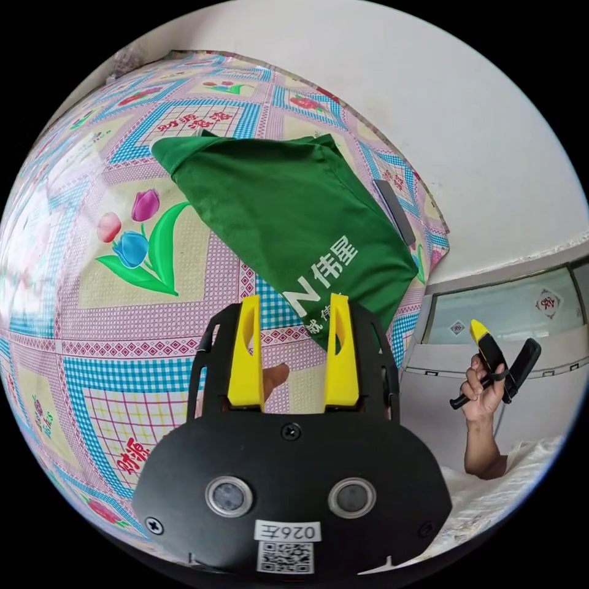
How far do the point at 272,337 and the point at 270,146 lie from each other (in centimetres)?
26.2

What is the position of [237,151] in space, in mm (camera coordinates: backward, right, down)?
(-169, -82, -199)

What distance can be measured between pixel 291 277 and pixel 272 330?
0.059 m

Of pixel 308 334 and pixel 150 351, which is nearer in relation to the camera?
pixel 150 351

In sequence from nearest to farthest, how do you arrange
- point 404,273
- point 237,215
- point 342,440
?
point 342,440 → point 237,215 → point 404,273

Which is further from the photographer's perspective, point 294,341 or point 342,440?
point 294,341

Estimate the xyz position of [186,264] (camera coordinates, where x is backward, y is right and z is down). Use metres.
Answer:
(-0.144, -0.109, -0.035)

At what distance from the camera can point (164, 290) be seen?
133mm

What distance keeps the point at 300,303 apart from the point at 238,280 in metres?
0.067

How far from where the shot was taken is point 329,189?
21.8cm

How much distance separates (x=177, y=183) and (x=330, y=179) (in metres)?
0.216

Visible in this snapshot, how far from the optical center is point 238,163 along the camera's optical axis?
0.552 feet

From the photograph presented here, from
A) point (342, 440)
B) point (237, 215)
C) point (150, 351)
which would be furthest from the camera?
point (237, 215)

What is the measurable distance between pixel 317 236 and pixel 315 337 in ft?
0.395

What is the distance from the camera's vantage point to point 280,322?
17.2 cm

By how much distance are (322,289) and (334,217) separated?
107mm

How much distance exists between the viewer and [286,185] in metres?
0.194

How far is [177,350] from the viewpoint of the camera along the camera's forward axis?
134mm

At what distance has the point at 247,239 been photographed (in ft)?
0.551

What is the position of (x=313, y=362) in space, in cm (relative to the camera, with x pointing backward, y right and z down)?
(-18.0, 1.5, 6.8)

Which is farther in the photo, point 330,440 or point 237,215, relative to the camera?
point 237,215

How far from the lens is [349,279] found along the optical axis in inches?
8.47

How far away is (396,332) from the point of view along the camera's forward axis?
0.254 meters
